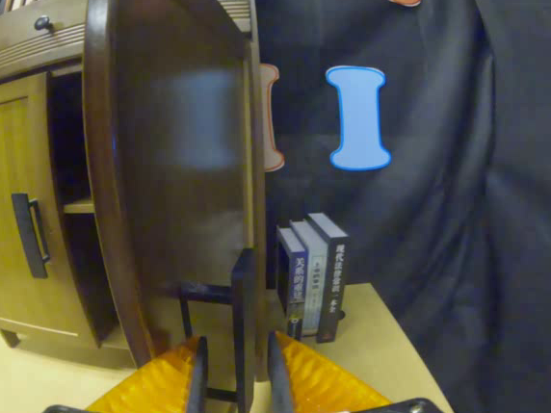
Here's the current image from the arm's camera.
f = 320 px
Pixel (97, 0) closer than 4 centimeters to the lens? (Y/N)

N.

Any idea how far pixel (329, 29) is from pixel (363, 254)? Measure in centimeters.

roughly 67.9 centimeters

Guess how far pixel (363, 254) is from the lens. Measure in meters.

The depth is 0.822 meters.

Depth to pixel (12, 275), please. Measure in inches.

Somewhere near 14.8 inches.

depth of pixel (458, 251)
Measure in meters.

It's roughly 0.831 meters from the lens.

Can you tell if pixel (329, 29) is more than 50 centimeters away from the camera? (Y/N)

Y.

